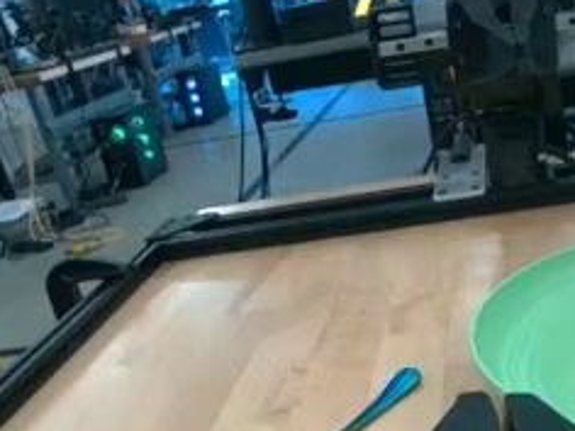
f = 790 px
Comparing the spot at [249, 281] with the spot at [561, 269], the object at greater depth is the spot at [249, 281].
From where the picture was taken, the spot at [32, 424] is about 54.3cm away.
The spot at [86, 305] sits 71.1cm from the camera.
